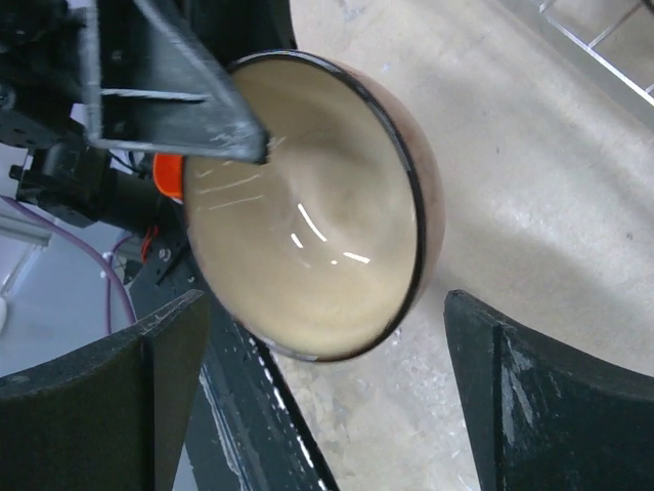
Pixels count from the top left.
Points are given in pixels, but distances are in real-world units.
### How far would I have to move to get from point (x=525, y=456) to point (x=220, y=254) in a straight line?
155mm.

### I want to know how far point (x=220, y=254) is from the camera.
209mm.

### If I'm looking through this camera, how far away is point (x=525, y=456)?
88mm.

